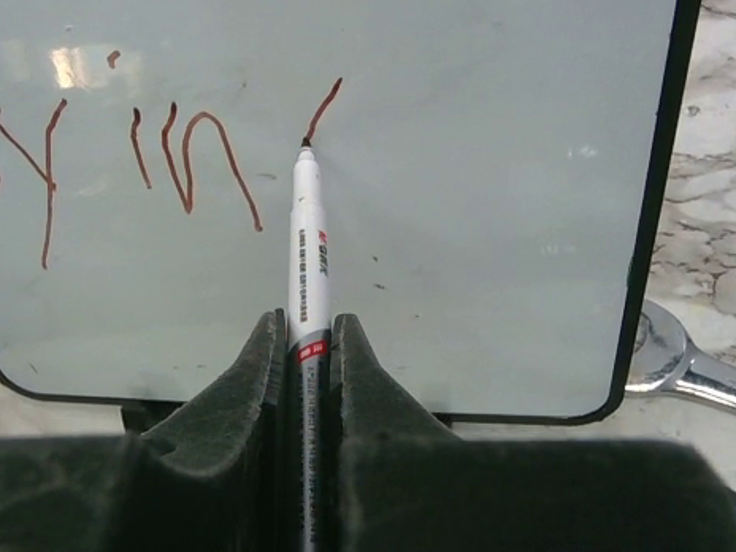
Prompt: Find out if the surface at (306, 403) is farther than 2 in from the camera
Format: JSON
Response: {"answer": true}

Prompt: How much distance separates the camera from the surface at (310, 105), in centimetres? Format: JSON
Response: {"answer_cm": 18.0}

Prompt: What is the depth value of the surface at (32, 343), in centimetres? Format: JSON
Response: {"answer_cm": 28.9}

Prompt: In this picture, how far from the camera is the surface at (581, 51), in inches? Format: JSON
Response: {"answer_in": 6.1}

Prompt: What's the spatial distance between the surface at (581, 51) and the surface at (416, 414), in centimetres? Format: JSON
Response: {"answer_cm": 11.2}

